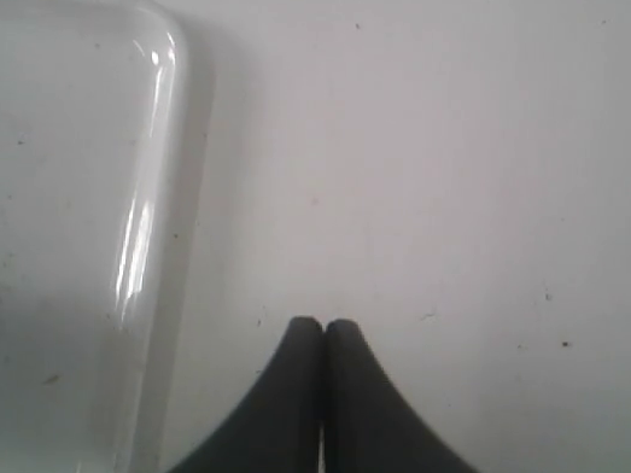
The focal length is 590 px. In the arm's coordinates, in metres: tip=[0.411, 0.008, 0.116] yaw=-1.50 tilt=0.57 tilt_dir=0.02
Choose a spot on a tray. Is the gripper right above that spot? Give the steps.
Tray: at (62, 79)
Spot straight below the gripper: (306, 353)
Error right in the image ≈ -0.101 m
Error up in the image ≈ 0.107 m
Image right, in the arm's axes = (cos(yaw), sin(yaw)) = (cos(-1.50), sin(-1.50)) = (0.071, -0.997)
Image up, in the arm's axes = (-sin(yaw), cos(yaw)) = (0.997, 0.071)
Move = error right × image right + error up × image up = -0.101 × (0.071, -0.997) + 0.107 × (0.997, 0.071) = (0.100, 0.108) m
New position = tip + move = (0.411, 0.008) + (0.100, 0.108) = (0.511, 0.116) m
Distance to move = √(0.100² + 0.108²) = 0.147 m
Lined up (within 0.02 m)? 0.147 ≥ 0.02, so no
